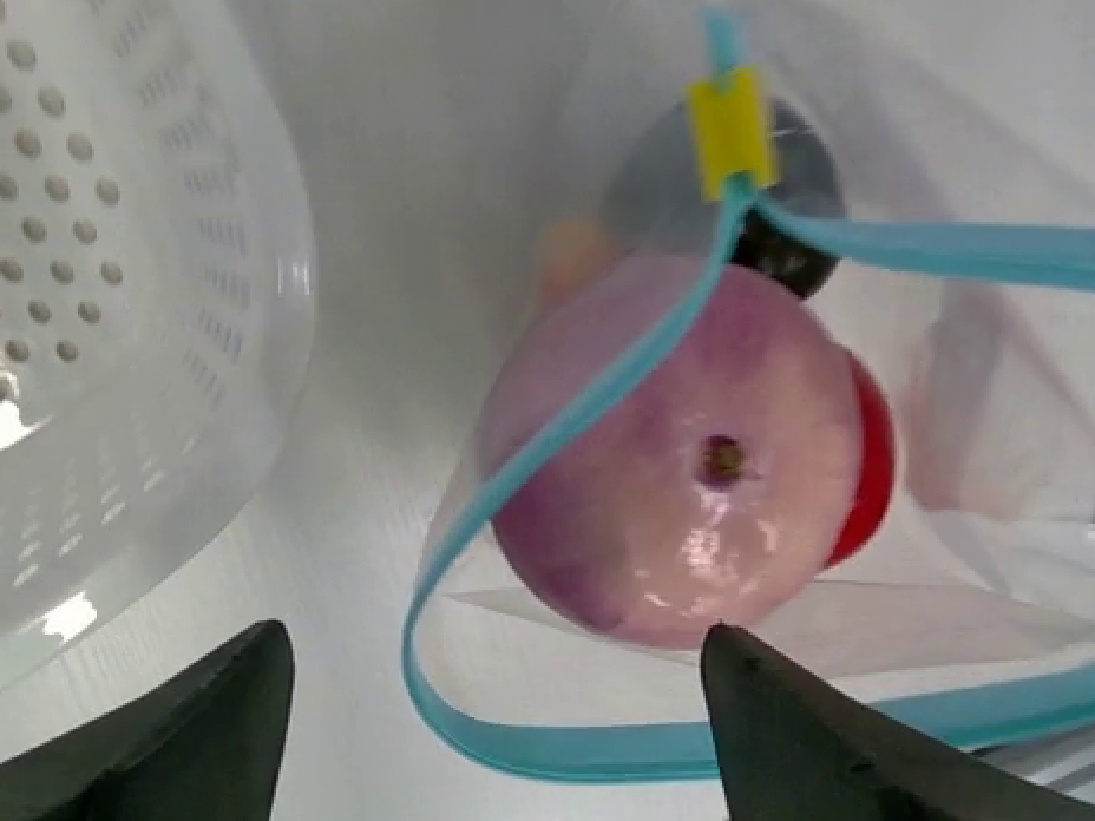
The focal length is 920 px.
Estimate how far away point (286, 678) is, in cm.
14.3
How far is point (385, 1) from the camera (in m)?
0.25
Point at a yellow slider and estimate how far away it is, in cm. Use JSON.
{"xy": [730, 133], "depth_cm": 11.3}
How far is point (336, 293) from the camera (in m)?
0.27
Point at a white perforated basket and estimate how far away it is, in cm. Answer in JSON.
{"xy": [17, 357], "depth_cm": 24.4}
